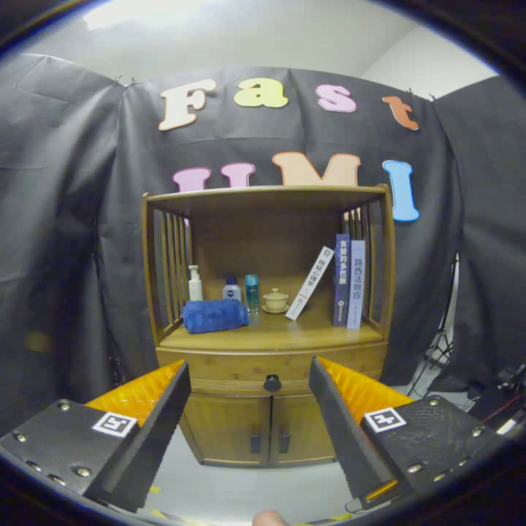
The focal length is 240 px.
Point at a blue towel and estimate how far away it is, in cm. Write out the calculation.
Position in the image: (220, 315)
Edge pixels: (183, 317), (248, 314)
Apparent span = sqrt((248 - 183)^2 + (317 - 314)^2) = 65 px
True span ≈ 17.4 cm
Distance = focal length * true span / apparent span = 240 * 17.4 / 65 = 64.2 cm
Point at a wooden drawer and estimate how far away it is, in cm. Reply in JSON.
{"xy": [227, 373], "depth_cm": 49.9}
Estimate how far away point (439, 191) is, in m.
0.802
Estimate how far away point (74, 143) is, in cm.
56.4
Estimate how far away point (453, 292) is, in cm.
90.6
